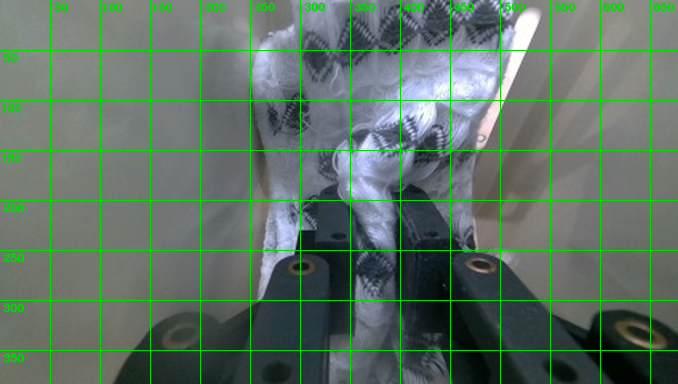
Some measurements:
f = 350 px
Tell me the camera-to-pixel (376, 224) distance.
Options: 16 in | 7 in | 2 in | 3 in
3 in
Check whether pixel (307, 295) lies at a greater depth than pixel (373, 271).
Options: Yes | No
No
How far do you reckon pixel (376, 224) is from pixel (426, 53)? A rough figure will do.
2 in
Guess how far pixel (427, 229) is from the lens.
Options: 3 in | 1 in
3 in
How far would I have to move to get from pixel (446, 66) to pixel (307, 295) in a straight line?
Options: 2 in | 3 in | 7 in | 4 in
3 in
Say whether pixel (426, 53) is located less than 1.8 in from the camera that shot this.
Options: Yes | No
No
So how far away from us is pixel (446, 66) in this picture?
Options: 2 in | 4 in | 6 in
4 in
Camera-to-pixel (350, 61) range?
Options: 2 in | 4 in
4 in
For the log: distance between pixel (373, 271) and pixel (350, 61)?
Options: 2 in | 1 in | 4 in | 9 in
2 in
